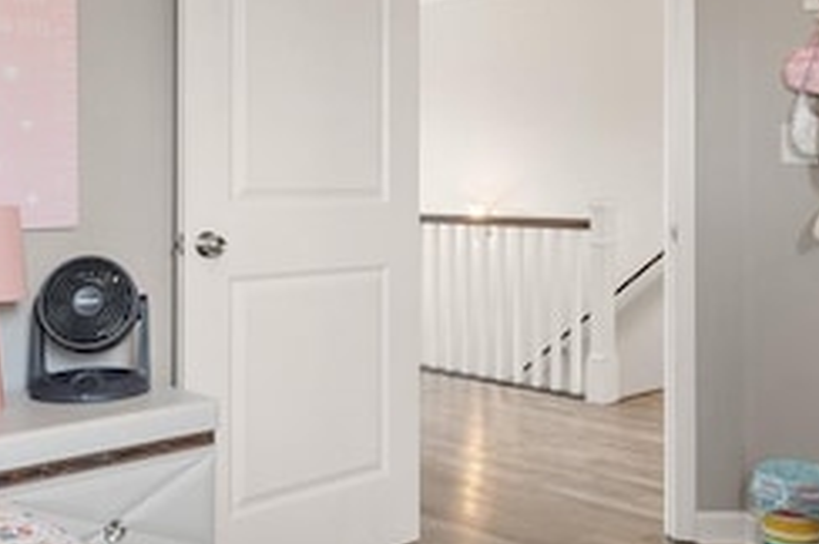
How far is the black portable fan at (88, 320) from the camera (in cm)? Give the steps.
Endpoints: (88, 254), (88, 404)
Physical size ≈ 34.3 cm
Size in the image = 404 - 254 = 150 px
Focal length ≈ 1030 px
Depth = focal length × physical size / size in the image = 1030 × 34.3 / 150 = 235.5 cm
